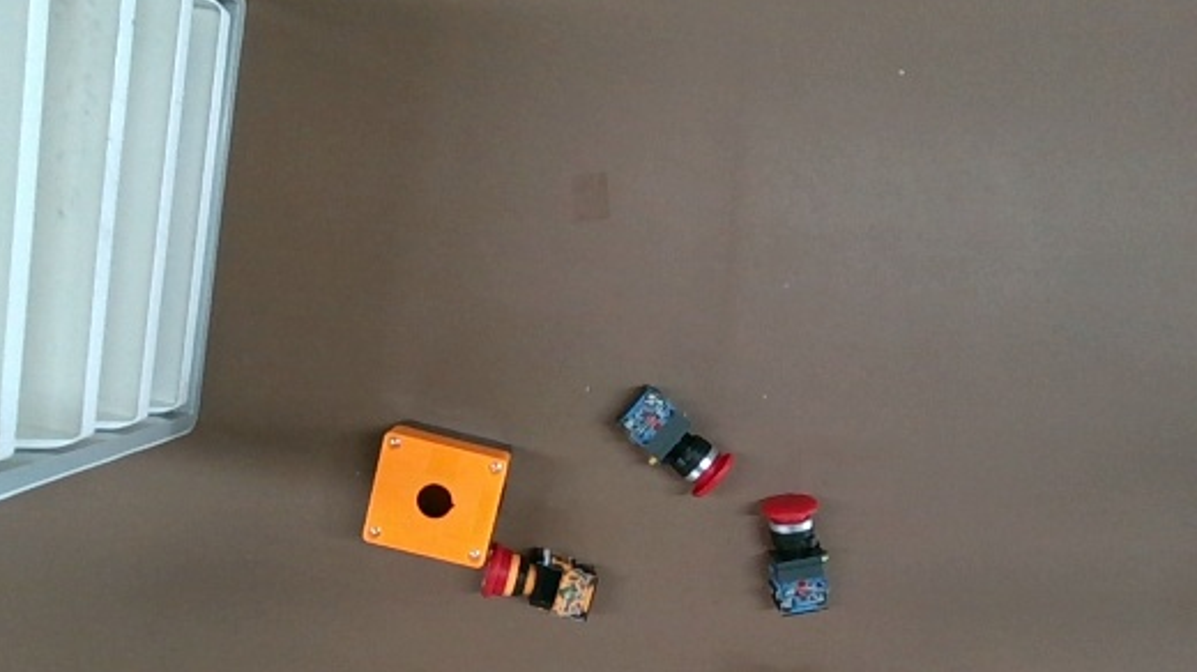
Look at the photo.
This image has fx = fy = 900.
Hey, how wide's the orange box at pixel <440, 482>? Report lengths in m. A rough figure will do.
0.08
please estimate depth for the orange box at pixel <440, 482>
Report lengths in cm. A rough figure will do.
55
